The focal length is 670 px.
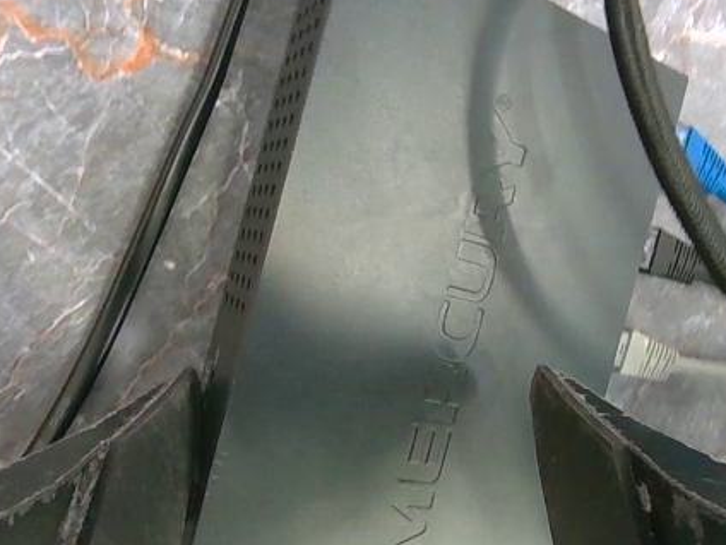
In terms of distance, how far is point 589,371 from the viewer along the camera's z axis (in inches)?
6.70

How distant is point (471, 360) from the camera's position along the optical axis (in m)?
0.15

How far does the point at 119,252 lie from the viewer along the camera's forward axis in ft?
0.48

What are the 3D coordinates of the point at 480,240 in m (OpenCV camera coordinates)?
(0.027, -0.007, 0.152)

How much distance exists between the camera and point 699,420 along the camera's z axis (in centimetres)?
22.6

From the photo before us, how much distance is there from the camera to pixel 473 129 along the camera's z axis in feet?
0.49

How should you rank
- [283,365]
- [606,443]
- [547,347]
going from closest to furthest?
[606,443], [283,365], [547,347]

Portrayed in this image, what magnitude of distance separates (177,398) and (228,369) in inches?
0.49

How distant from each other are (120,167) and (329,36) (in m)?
0.05

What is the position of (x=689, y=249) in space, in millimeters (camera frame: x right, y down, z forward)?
(102, -7, 208)

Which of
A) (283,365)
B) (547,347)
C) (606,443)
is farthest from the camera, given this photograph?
(547,347)

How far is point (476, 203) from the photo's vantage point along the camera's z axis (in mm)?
151

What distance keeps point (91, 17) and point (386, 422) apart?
4.12 inches

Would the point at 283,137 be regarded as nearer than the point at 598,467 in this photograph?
No

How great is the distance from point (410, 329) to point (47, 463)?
77 millimetres

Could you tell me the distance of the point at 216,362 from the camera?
5.70 inches

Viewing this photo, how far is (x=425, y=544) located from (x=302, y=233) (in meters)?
0.08

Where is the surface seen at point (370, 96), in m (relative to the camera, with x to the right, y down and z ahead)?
(0.002, -0.035, 0.137)

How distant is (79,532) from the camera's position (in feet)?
0.27

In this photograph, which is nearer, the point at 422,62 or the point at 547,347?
the point at 422,62

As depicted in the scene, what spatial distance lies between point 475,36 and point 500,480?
0.10 meters

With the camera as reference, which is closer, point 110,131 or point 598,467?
point 598,467

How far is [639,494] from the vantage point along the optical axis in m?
0.09
